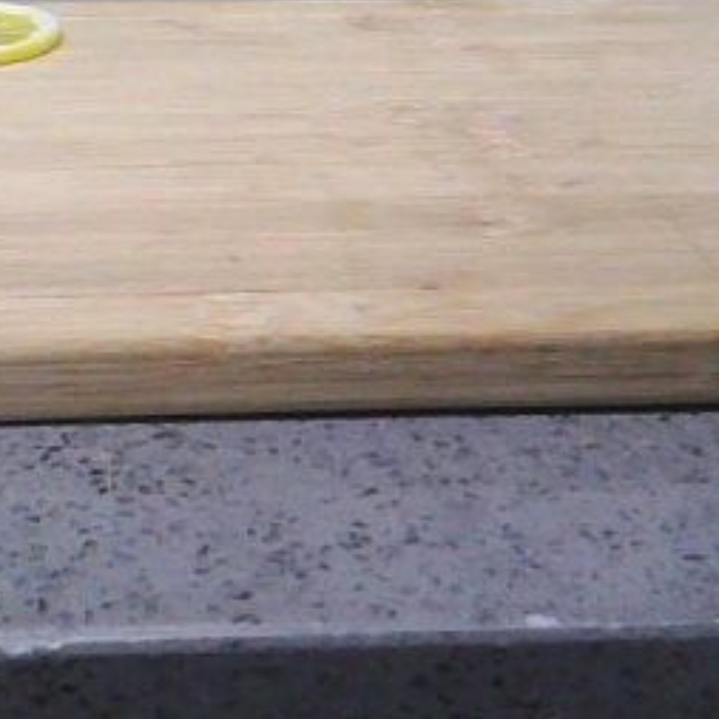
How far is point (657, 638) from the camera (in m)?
0.210
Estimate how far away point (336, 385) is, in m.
0.257
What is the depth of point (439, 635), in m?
0.209
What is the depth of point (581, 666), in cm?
21.2
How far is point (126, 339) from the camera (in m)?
0.255
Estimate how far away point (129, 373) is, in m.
0.254
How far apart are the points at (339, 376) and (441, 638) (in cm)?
5.9
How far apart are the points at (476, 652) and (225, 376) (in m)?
0.069
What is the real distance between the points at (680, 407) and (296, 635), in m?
0.096
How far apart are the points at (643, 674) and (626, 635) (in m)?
0.008
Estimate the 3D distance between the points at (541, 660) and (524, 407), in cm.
5.9
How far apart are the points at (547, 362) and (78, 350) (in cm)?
8.6
